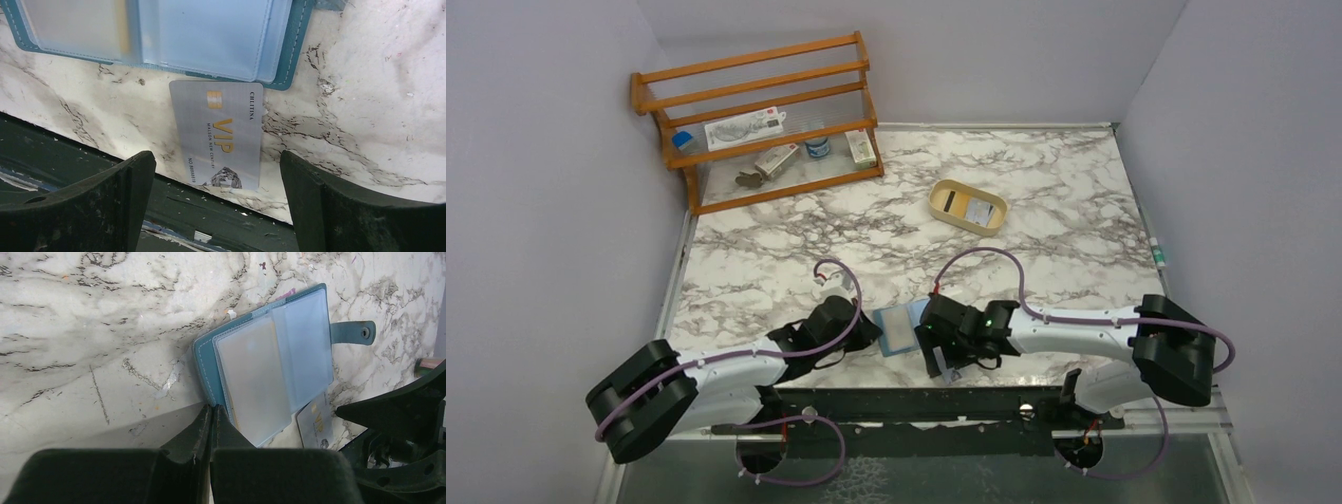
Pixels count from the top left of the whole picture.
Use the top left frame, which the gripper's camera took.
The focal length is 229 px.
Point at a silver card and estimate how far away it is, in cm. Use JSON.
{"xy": [221, 131], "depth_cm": 14.9}
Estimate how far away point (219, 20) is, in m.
0.109
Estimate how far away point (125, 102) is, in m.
0.148
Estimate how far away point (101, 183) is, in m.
0.090
